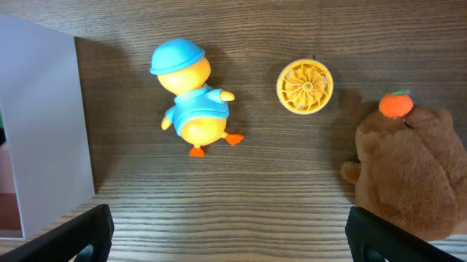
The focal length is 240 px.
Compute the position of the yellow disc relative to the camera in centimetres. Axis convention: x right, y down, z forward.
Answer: [6.9, -4.2, 21.9]
